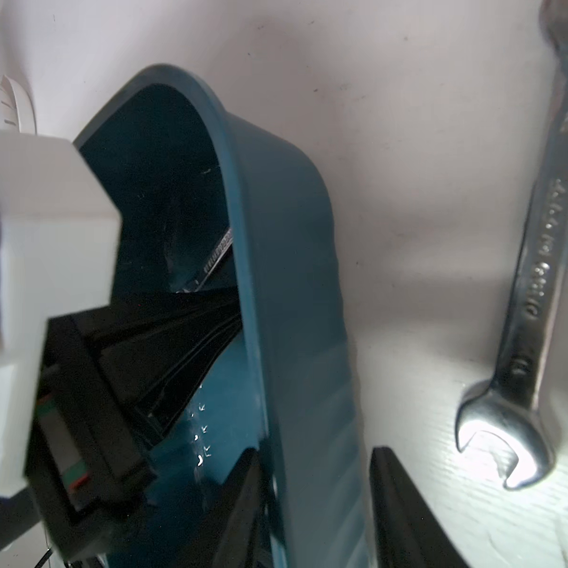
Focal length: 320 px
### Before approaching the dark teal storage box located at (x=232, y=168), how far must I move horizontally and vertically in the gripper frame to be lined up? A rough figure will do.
Left: 2 centimeters, then up: 7 centimeters

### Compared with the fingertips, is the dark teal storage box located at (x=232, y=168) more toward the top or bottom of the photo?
Top

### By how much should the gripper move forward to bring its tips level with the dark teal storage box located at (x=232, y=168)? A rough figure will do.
3 centimeters

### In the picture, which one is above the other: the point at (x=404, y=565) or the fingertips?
The fingertips

